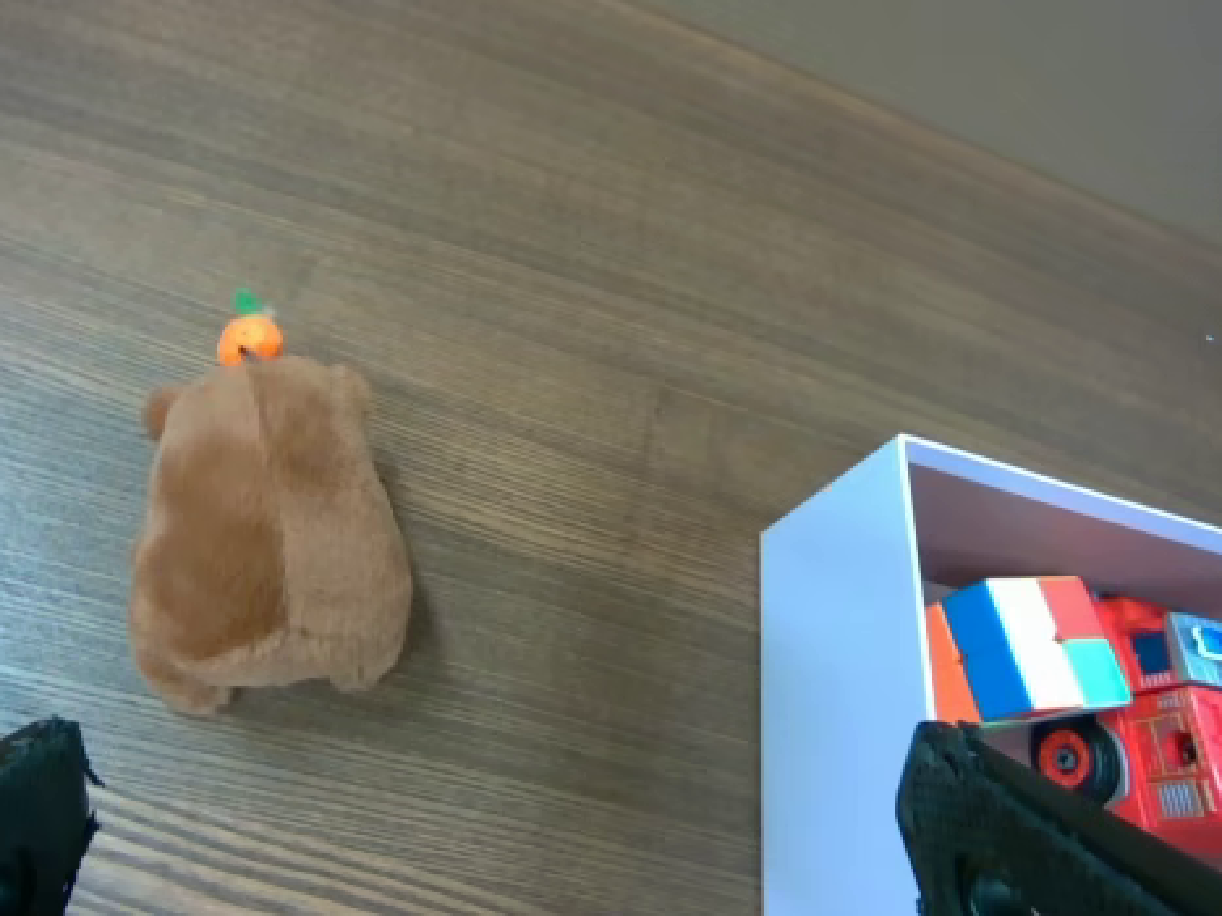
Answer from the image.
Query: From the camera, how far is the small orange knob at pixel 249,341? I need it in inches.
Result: 11.1 inches
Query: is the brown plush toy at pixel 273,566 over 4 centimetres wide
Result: yes
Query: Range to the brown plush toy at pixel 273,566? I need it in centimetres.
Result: 21.8 centimetres
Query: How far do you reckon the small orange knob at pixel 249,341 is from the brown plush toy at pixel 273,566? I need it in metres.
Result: 0.097 metres
